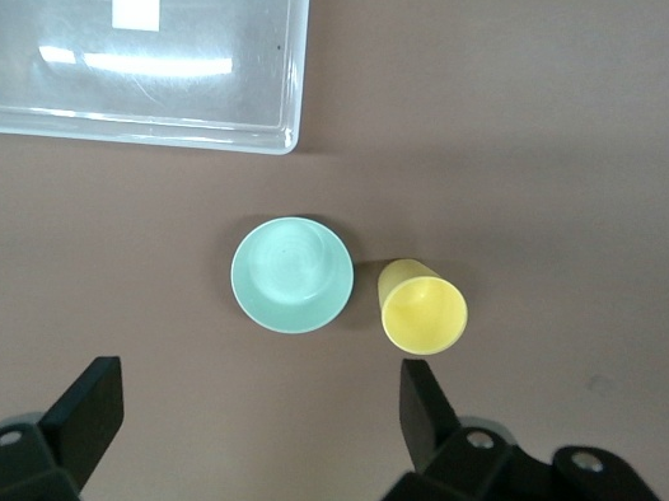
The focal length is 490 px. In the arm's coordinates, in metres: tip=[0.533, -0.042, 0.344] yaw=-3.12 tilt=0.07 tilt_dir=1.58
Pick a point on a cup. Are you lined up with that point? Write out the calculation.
Cup: pixel (424, 308)
Spot straight below the gripper: (282, 209)
Error right in the picture ≈ 0.140 m
Error up in the picture ≈ -0.095 m
Picture right, in the arm's axes = (cos(yaw), sin(yaw)) = (cos(-3.12), sin(-3.12)) = (-1.000, -0.022)
Picture up, in the arm's axes = (-sin(yaw), cos(yaw)) = (0.022, -1.000)
Move = error right * picture right + error up * picture up = 0.140 * (-1.000, -0.022) + (-0.095) * (0.022, -1.000) = (-0.142, 0.092) m
Target = tip + move = (0.533, -0.042) + (-0.142, 0.092) = (0.391, 0.050) m
Distance to move = sqrt((-0.142)^2 + 0.092^2) = 0.169 m
Lined up (within 0.02 m)? 0.169 >= 0.02, so no
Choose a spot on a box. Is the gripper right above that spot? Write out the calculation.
Box: pixel (300, 34)
Spot straight below the gripper: (282, 209)
Error right in the picture ≈ 0.020 m
Error up in the picture ≈ 0.158 m
Picture right, in the arm's axes = (cos(yaw), sin(yaw)) = (cos(-3.12), sin(-3.12)) = (-1.000, -0.022)
Picture up, in the arm's axes = (-sin(yaw), cos(yaw)) = (0.022, -1.000)
Move = error right * picture right + error up * picture up = 0.020 * (-1.000, -0.022) + 0.158 * (0.022, -1.000) = (-0.017, -0.158) m
Target = tip + move = (0.533, -0.042) + (-0.017, -0.158) = (0.516, -0.200) m
Distance to move = sqrt((-0.017)^2 + (-0.158)^2) = 0.159 m
Lined up (within 0.02 m)? 0.159 >= 0.02, so no
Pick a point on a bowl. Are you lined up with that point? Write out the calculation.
Bowl: pixel (290, 276)
Spot straight below the gripper: (282, 209)
Error right in the picture ≈ 0.008 m
Error up in the picture ≈ -0.073 m
Picture right, in the arm's axes = (cos(yaw), sin(yaw)) = (cos(-3.12), sin(-3.12)) = (-1.000, -0.022)
Picture up, in the arm's axes = (-sin(yaw), cos(yaw)) = (0.022, -1.000)
Move = error right * picture right + error up * picture up = 0.008 * (-1.000, -0.022) + (-0.073) * (0.022, -1.000) = (-0.010, 0.073) m
Target = tip + move = (0.533, -0.042) + (-0.010, 0.073) = (0.523, 0.031) m
Distance to move = sqrt((-0.010)^2 + 0.073^2) = 0.074 m
Lined up (within 0.02 m)? 0.074 >= 0.02, so no
